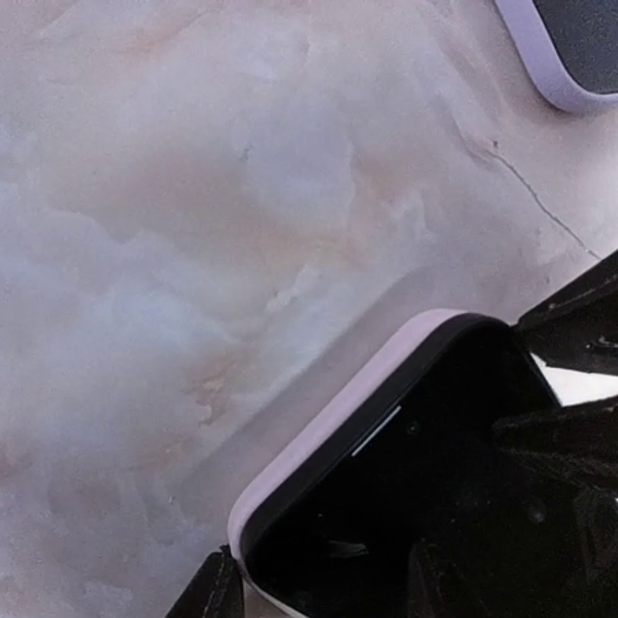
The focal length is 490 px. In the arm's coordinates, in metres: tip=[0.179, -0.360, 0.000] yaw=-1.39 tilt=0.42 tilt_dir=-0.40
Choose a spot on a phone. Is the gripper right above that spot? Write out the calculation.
Phone: pixel (396, 466)
Going straight down, the gripper lands at: (323, 570)
Gap right in the picture ≈ 0.011 m
Gap up in the picture ≈ 0.027 m
Picture right, in the arm's axes = (cos(yaw), sin(yaw)) = (cos(-1.39), sin(-1.39)) = (0.180, -0.984)
Picture up, in the arm's axes = (-sin(yaw), cos(yaw)) = (0.984, 0.180)
Move = gap right × picture right + gap up × picture up = 0.011 × (0.180, -0.984) + 0.027 × (0.984, 0.180) = (0.029, -0.006) m
Goal = tip + move = (0.179, -0.360) + (0.029, -0.006) = (0.208, -0.366) m
Distance to move = √(0.029² + (-0.006)²) = 0.030 m
Lined up (within 0.02 m)? 0.030 ≥ 0.02, so no
